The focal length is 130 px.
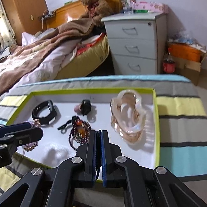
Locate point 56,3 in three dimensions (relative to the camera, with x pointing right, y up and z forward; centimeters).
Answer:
(-72.2, 158.0, 148.2)

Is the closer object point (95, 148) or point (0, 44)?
point (95, 148)

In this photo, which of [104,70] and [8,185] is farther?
[104,70]

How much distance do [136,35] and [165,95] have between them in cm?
69.8

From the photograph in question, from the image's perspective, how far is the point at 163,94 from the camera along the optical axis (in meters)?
0.23

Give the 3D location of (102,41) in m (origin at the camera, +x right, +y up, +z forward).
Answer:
(-0.005, 0.487, 0.928)

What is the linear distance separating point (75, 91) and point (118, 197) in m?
0.20

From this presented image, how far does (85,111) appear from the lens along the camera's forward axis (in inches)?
8.66

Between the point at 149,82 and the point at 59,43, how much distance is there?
724mm

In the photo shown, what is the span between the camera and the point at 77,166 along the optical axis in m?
0.07

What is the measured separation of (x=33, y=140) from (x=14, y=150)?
36 mm

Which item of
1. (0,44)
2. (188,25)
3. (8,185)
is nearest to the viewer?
(8,185)

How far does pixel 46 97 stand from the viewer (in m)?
0.28

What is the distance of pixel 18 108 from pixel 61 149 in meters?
0.15

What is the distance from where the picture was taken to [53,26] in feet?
5.65

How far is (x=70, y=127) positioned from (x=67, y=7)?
71.54 inches

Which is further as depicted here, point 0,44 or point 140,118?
point 0,44

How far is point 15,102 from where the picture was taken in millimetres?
325

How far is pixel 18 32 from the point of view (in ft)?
5.68

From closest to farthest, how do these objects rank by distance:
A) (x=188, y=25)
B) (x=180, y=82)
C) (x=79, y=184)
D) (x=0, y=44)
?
(x=79, y=184)
(x=180, y=82)
(x=188, y=25)
(x=0, y=44)

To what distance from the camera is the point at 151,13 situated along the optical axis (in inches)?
29.81

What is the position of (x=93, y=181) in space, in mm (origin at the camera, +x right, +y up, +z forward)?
(-6, -46, 66)

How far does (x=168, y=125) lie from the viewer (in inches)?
7.20
